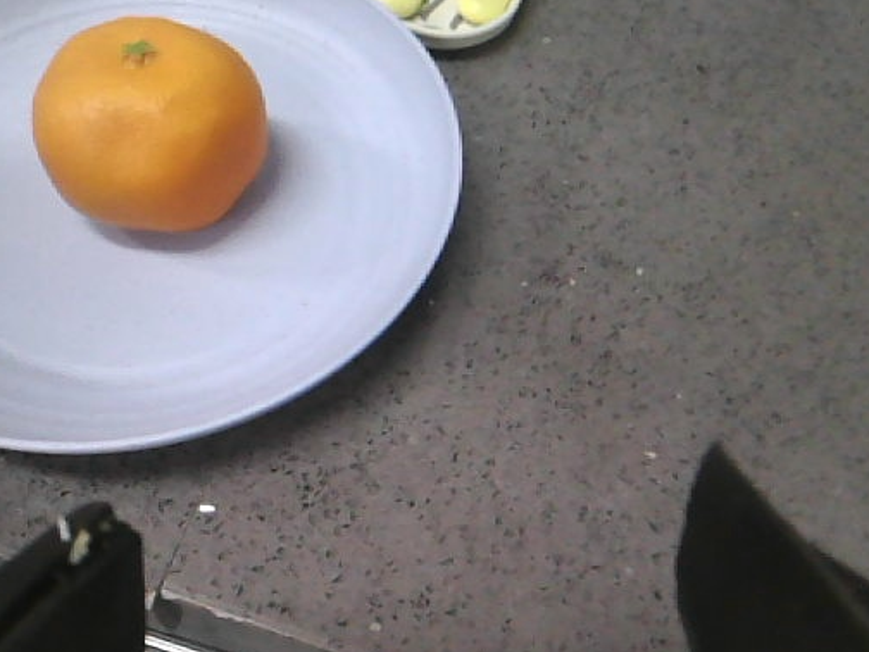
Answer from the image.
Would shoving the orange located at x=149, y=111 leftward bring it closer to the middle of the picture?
no

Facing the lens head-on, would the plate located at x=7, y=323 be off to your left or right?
right

